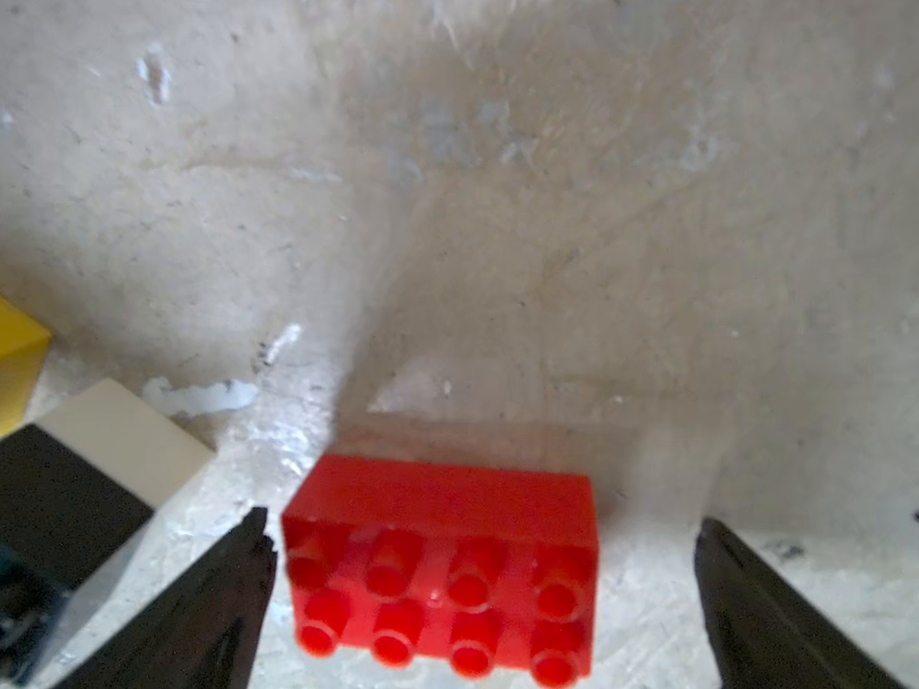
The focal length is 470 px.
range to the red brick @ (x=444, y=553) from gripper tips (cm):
0.7
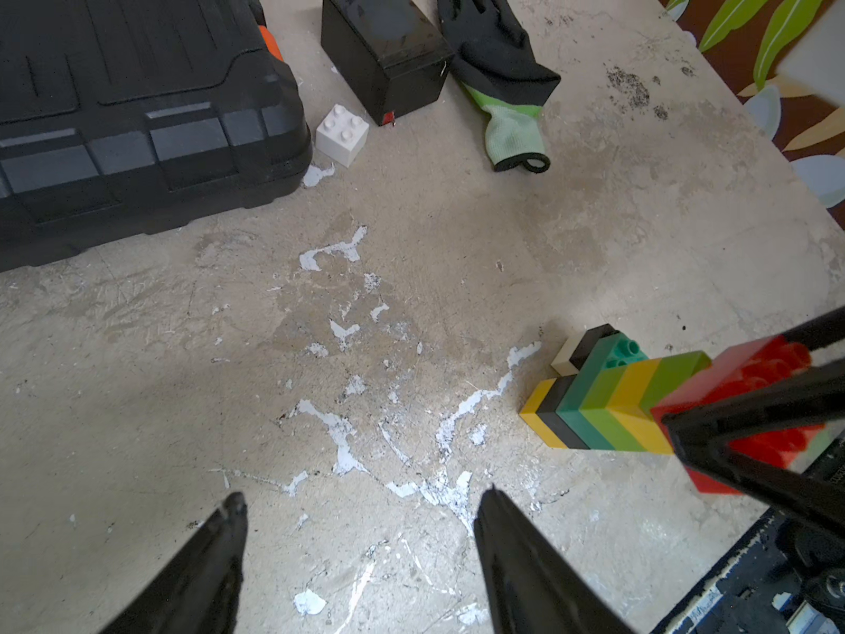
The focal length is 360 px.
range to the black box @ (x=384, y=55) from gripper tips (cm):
29.8
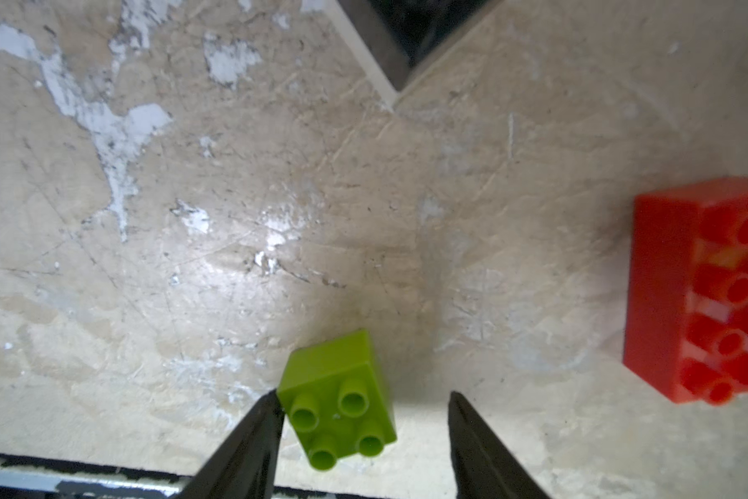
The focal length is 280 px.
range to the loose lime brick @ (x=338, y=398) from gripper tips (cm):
1.5
